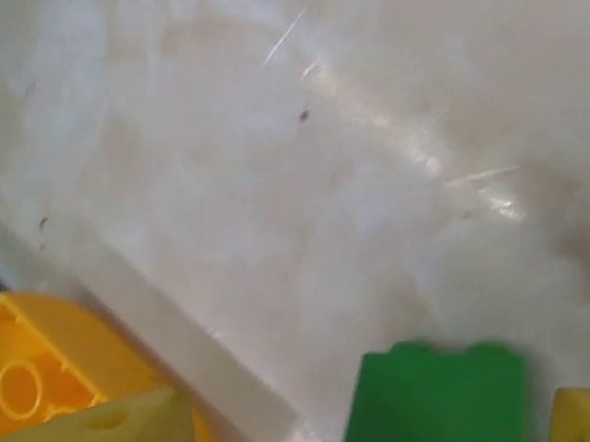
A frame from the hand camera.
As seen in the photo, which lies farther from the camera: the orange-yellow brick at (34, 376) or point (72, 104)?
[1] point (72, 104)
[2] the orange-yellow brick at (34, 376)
1
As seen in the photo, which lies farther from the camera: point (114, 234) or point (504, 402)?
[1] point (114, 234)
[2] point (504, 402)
1
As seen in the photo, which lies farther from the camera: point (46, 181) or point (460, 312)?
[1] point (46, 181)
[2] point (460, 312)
1
